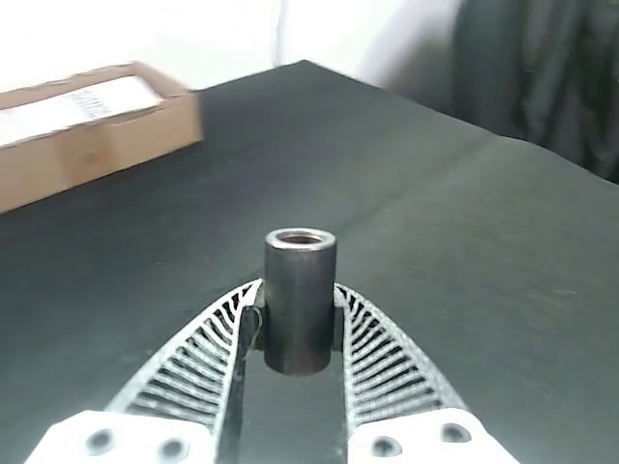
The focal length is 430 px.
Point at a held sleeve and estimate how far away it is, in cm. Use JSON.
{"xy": [300, 290], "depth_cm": 11.8}
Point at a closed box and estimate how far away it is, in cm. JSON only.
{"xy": [98, 134], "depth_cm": 35.8}
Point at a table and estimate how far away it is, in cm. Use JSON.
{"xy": [464, 251], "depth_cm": 31.7}
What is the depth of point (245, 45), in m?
0.551
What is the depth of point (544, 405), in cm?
22.6
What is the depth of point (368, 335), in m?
0.110
